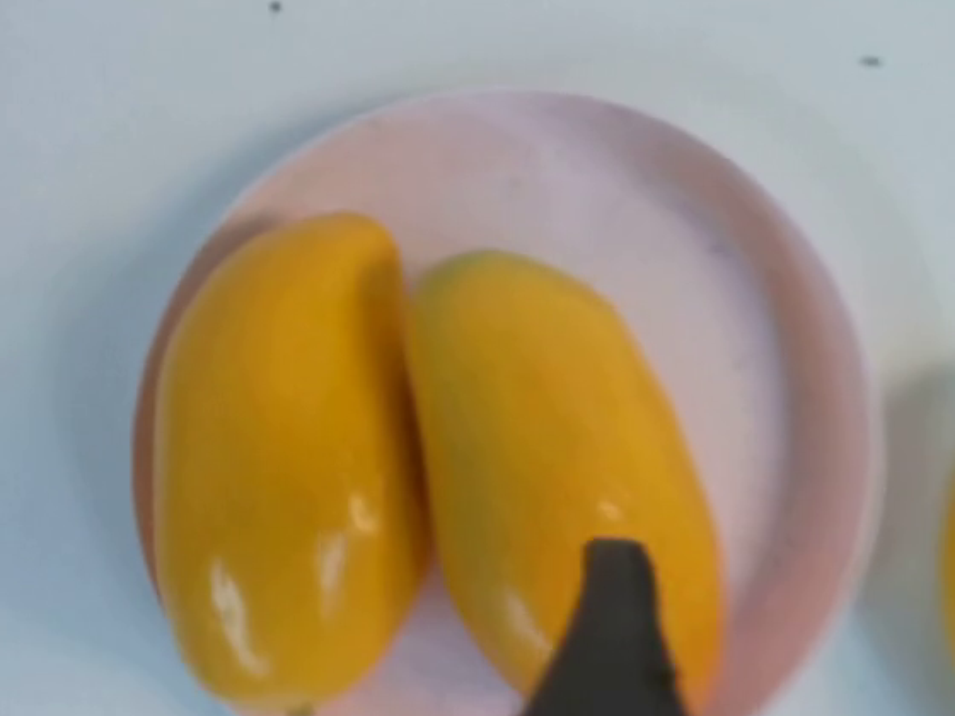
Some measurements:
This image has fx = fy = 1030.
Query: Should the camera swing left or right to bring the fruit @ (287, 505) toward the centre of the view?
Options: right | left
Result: left
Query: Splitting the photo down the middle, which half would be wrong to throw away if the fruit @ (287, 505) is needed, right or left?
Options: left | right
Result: left
